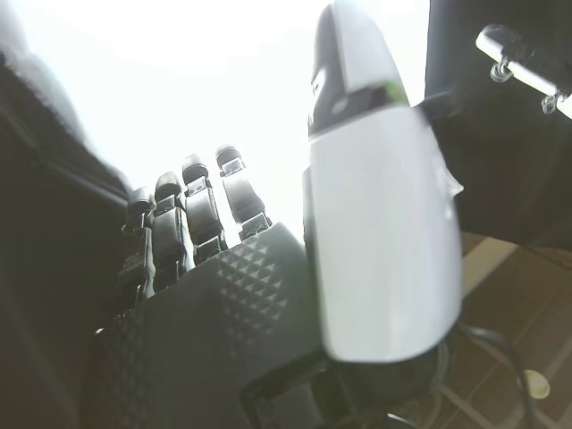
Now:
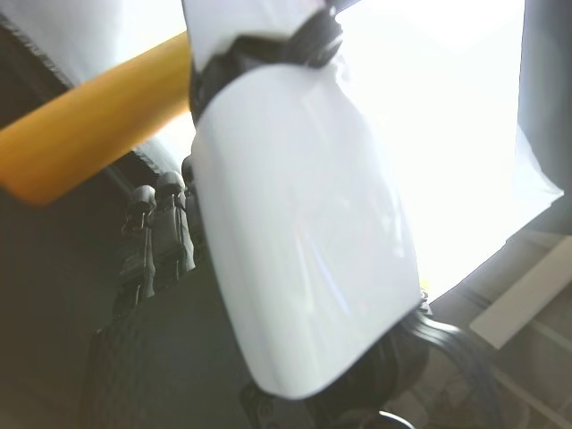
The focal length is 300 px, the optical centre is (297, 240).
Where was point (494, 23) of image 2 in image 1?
[401, 18]
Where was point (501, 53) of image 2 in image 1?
[408, 47]
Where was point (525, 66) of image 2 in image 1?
[428, 65]
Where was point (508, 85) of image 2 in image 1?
[414, 79]
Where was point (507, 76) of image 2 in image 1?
[413, 70]
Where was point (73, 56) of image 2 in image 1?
out of view
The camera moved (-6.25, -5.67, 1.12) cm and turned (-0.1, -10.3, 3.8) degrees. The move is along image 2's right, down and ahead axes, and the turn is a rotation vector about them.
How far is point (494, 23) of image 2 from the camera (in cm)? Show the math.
Match in image 1: (401, 18)
Lens distortion: too large to triangulate
Depth by eye ≈ 41.2 cm
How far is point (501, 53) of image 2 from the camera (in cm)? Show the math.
Match in image 1: (408, 47)
Lens distortion: too large to triangulate
Depth by eye ≈ 44.1 cm
